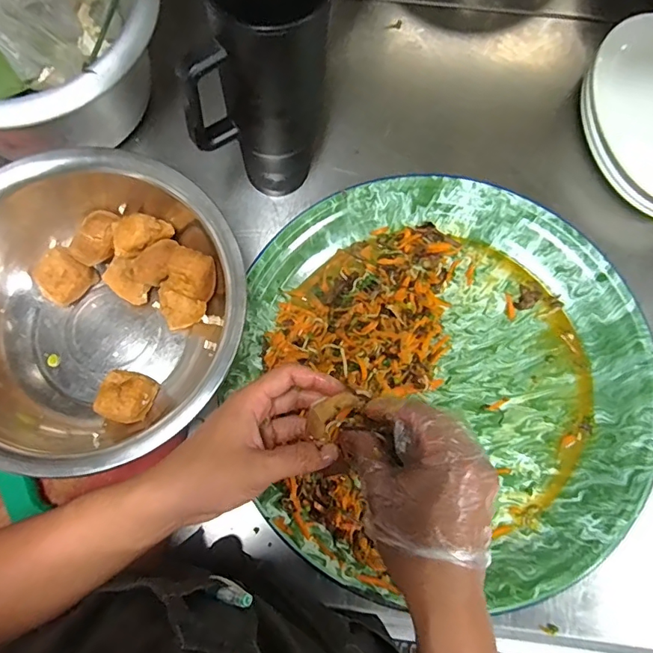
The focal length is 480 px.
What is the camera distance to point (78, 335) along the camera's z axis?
0.491 meters

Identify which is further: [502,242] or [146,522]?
[502,242]

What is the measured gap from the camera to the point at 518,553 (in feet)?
1.553

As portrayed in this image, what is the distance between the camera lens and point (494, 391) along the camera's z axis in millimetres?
527

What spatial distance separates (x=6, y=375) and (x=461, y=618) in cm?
44.9

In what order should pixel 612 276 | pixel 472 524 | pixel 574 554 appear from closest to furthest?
pixel 472 524, pixel 574 554, pixel 612 276

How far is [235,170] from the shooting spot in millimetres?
584

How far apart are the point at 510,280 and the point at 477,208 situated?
0.091m

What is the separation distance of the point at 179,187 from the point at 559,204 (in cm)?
46.4

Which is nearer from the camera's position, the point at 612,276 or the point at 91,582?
the point at 91,582

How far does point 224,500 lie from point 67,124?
1.440 feet

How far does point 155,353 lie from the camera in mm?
495

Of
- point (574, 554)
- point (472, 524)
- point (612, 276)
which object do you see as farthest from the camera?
point (612, 276)

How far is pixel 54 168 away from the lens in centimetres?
43.8

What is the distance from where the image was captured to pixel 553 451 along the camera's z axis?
0.517 metres

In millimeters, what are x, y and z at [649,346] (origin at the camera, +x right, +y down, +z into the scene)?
(333, 22, 522)

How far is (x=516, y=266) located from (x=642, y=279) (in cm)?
17.2

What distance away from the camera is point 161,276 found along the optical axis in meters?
0.478

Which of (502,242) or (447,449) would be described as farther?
(502,242)

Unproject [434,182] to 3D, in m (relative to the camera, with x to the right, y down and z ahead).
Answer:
(0.120, -0.161, 0.557)

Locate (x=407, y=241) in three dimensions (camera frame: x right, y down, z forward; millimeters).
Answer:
(91, -97, 564)

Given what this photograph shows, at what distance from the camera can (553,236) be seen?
56.1cm

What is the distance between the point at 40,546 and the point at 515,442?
17.50 inches
